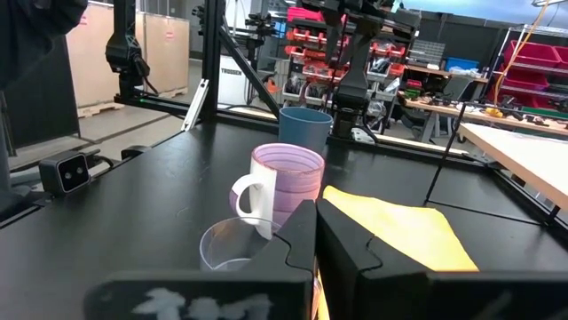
**Question:** The lilac mug right of the gripper? Reply YES or NO.
**Answer:** NO

**Question:** Is the fingertip distance to the dark blue handleless tumbler shorter than 8 in? Reply YES or NO.
**Answer:** NO

**Question:** I want to know how far the lilac mug is from the camera. Measure in inches. Use a full sentence.
**Answer:** The z-distance from the camera to the lilac mug is 12.0 in.

